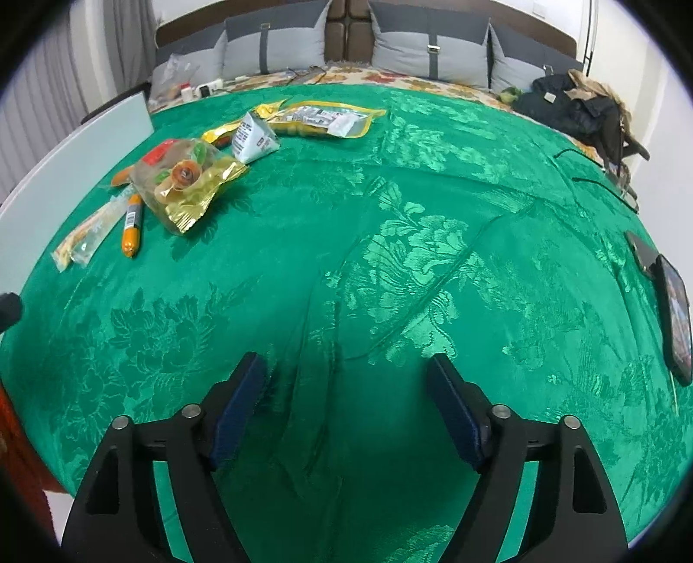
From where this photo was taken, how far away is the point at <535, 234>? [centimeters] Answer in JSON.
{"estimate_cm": 17.4}
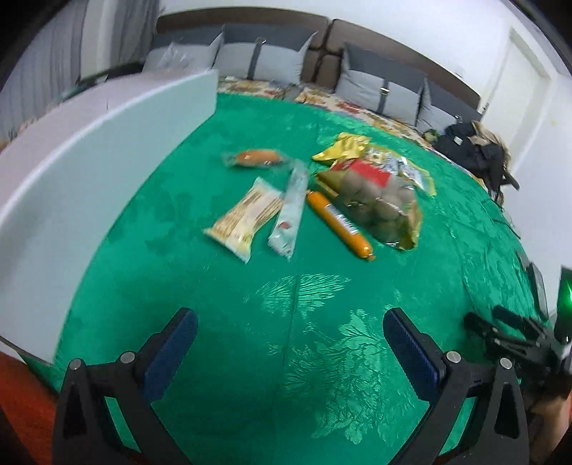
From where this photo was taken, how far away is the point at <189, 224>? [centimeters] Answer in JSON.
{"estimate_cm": 19.3}
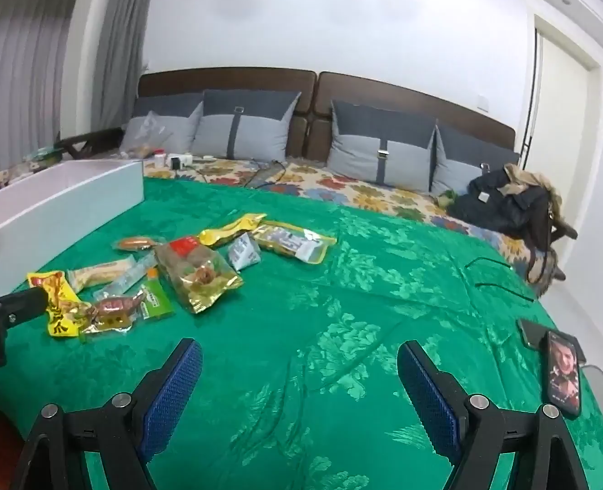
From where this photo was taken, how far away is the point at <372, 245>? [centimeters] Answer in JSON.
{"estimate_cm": 53.0}
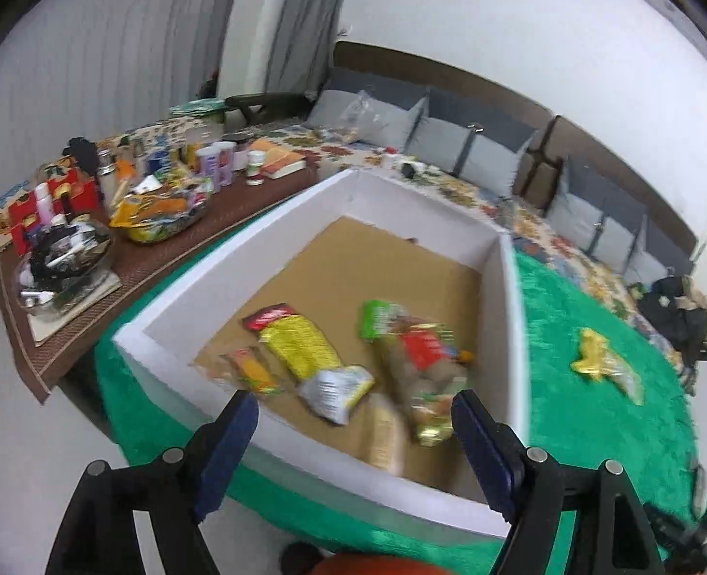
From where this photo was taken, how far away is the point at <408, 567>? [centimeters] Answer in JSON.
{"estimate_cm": 16.0}
